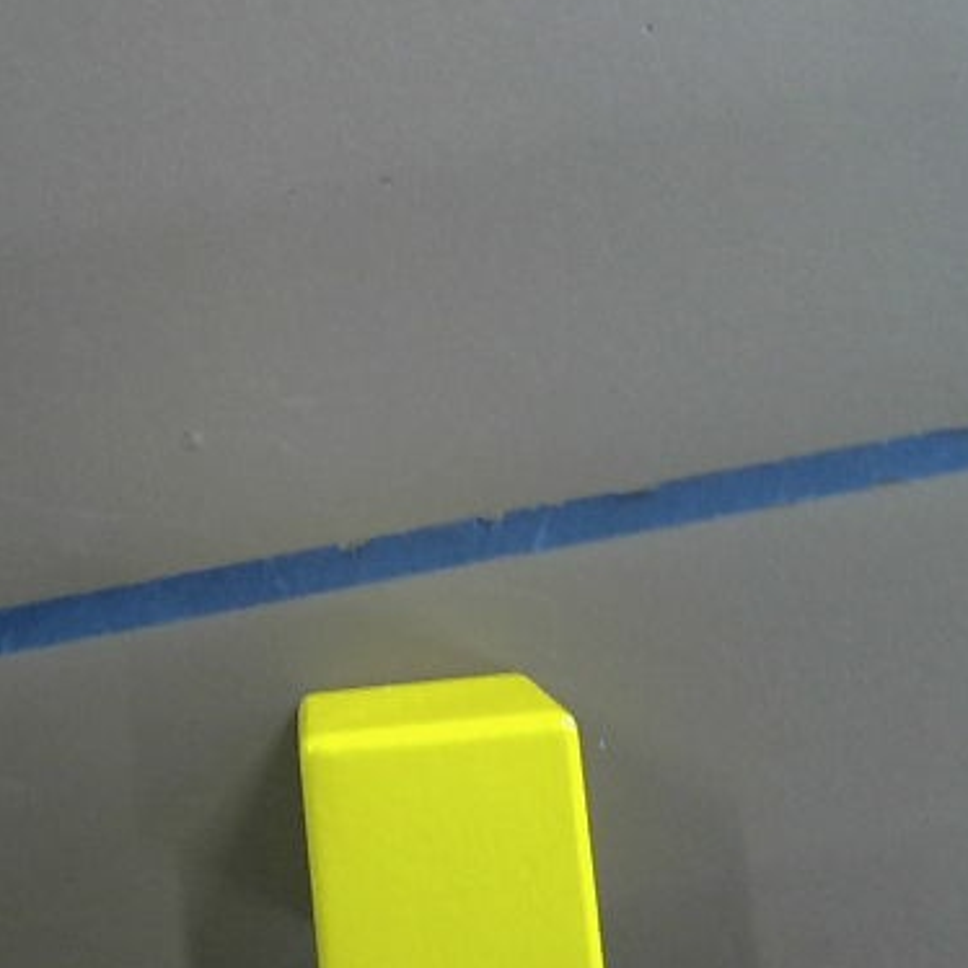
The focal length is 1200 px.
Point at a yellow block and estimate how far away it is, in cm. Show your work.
Pixel: (451, 850)
Endpoints: (309, 865), (587, 836)
Size in pixels = √((587 − 309)² + (865 − 836)²) = 280 px
Actual size ≈ 4.8 cm
Distance = focal length × actual size / size in pixels = 1200 × 4.8 / 280 = 20.6 cm
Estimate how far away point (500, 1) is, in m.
0.27
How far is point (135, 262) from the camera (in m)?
0.26
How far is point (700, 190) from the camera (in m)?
0.26
